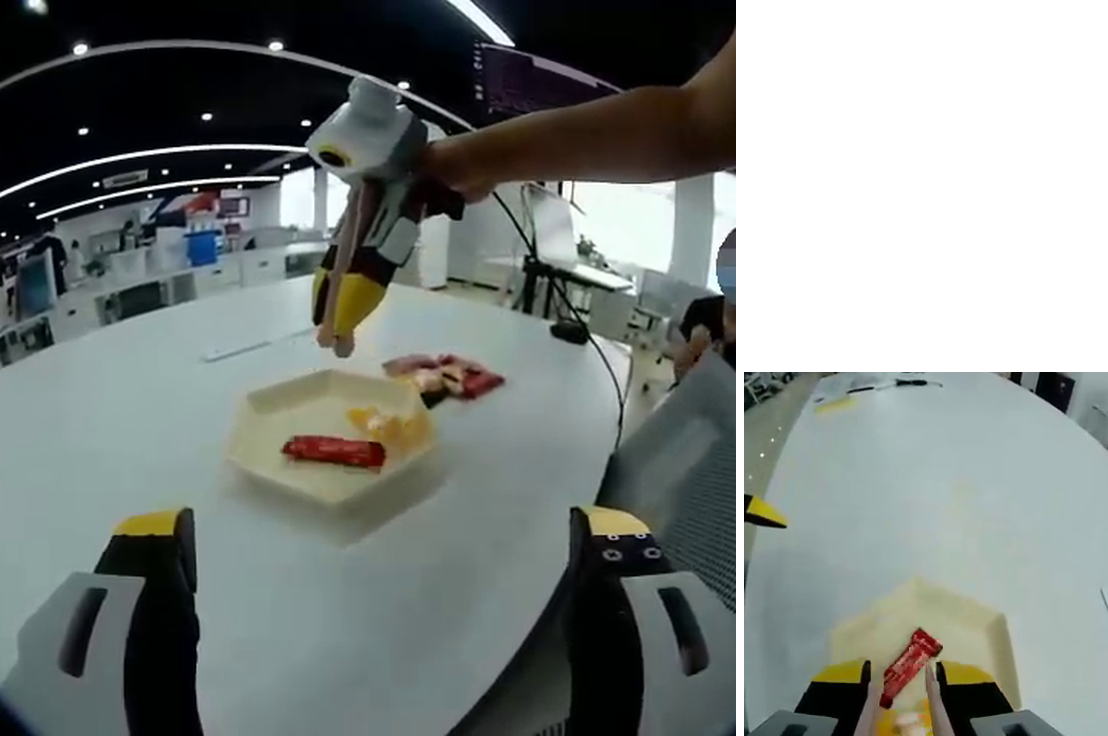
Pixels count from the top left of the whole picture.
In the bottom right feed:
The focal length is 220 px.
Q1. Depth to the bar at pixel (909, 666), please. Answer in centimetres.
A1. 21.7 cm from the camera.

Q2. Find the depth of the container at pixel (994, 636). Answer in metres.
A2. 0.243 m, roughly.

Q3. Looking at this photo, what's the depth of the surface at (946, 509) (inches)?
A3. Estimated at 14.5 in.

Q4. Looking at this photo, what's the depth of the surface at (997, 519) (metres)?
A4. Maybe 0.363 m.

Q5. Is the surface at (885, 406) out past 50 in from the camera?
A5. no

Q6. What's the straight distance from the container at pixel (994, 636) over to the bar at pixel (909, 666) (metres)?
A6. I get 0.104 m.

